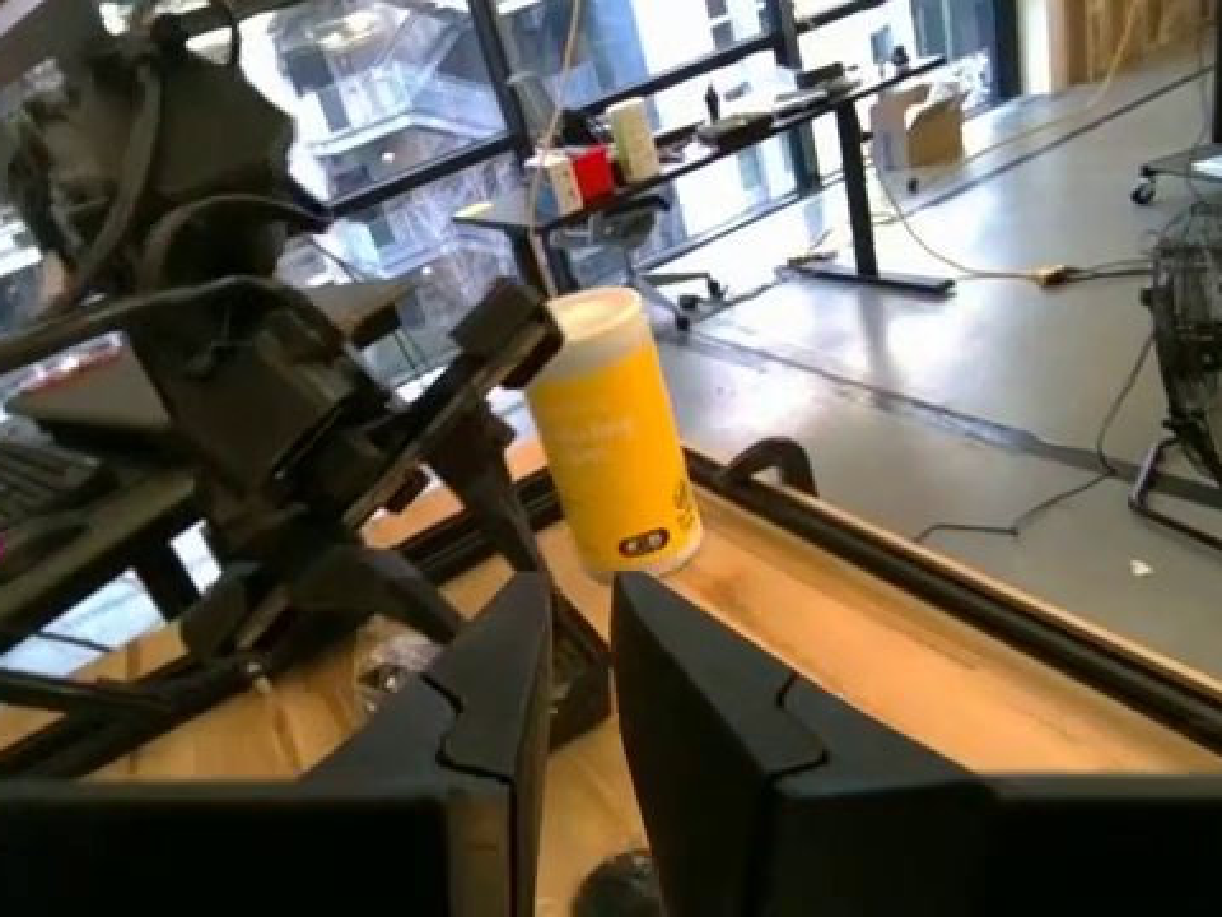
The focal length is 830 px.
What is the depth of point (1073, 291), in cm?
265.1
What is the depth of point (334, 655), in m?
0.701
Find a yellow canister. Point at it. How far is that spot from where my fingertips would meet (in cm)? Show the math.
Where the fingertips would meet: pixel (593, 599), depth ≈ 10.9 cm
Yellow canister: pixel (602, 406), depth ≈ 59.0 cm
Forward = object depth − fingertip depth = 59.0 − 10.9 = 48.1 cm
Right of the fingertips ≈ 5.3 cm
Down from the fingertips ≈ -5.6 cm
Distance = √(forward² + right² + down²) = √(48.1² + 5.3² + (-5.6)²) = 48.7 cm
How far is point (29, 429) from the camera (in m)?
1.357
